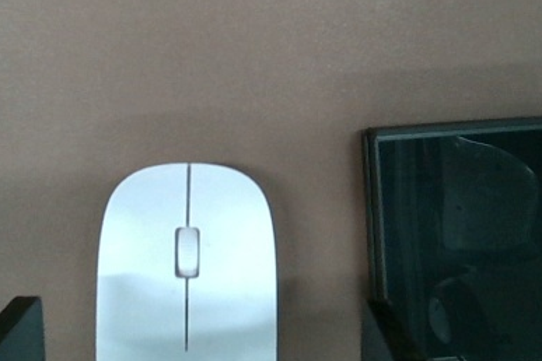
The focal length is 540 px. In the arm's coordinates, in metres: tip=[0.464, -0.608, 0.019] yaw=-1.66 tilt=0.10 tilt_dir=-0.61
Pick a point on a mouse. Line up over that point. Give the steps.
Mouse: pixel (186, 325)
Going straight down, the gripper lands at: (202, 329)
Offset right in the image ≈ -0.005 m
Offset up in the image ≈ 0.001 m
Image right, in the arm's axes = (cos(yaw), sin(yaw)) = (cos(-1.66), sin(-1.66)) = (-0.089, -0.996)
Image up, in the arm's axes = (-sin(yaw), cos(yaw)) = (0.996, -0.089)
Move = offset right · image right + offset up · image up = -0.005 · (-0.089, -0.996) + 0.001 · (0.996, -0.089) = (0.001, 0.005) m
New position = tip + move = (0.464, -0.608) + (0.001, 0.005) = (0.465, -0.603) m
Distance to move = √(0.001² + 0.005²) = 0.005 m
Lined up before the move (within 0.02 m)? 0.005 < 0.02, so yes
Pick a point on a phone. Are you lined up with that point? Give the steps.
Phone: pixel (481, 239)
Going straight down, the gripper lands at: (202, 329)
Offset right in the image ≈ 0.092 m
Offset up in the image ≈ 0.022 m
Image right, in the arm's axes = (cos(yaw), sin(yaw)) = (cos(-1.66), sin(-1.66)) = (-0.089, -0.996)
Image up, in the arm's axes = (-sin(yaw), cos(yaw)) = (0.996, -0.089)
Move = offset right · image right + offset up · image up = 0.092 · (-0.089, -0.996) + 0.022 · (0.996, -0.089) = (0.014, -0.094) m
New position = tip + move = (0.464, -0.608) + (0.014, -0.094) = (0.478, -0.702) m
Distance to move = √(0.014² + (-0.094)²) = 0.095 m
Lined up (within 0.02 m)? 0.095 ≥ 0.02, so no
